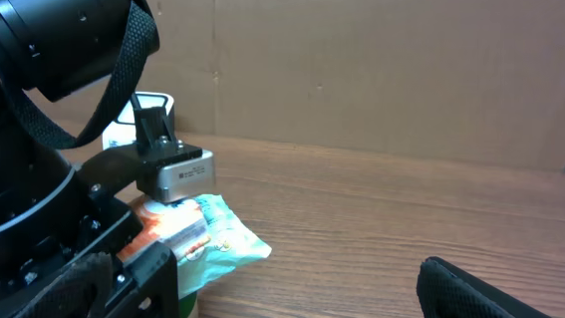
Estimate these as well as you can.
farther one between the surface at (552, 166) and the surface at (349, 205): the surface at (552, 166)
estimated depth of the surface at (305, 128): 62cm
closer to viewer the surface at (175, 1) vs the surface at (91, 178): the surface at (91, 178)
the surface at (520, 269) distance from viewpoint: 38cm
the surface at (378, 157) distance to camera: 62cm
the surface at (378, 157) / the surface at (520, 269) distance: 28cm
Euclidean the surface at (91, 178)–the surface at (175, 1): 48cm
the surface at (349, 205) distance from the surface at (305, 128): 21cm
